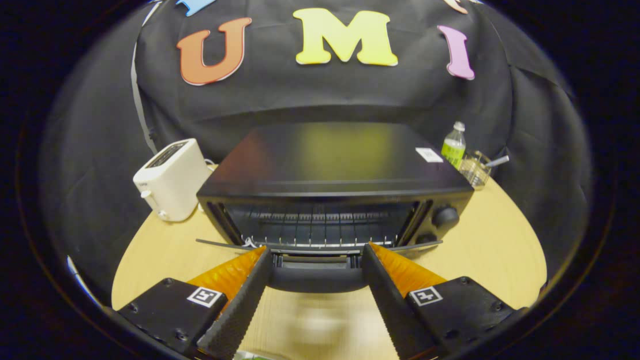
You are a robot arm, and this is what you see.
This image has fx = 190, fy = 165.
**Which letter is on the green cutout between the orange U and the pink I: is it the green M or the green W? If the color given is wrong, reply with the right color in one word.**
Yellow

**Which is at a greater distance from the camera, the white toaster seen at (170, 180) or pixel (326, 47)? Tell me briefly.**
Probably pixel (326, 47).

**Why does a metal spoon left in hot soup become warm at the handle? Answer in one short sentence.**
Metal conducts heat from the soup up to the handle.

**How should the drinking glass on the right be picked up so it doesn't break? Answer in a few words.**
Gently, with a light grip

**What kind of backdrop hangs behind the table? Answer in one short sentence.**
A black cloth hangs behind the table.

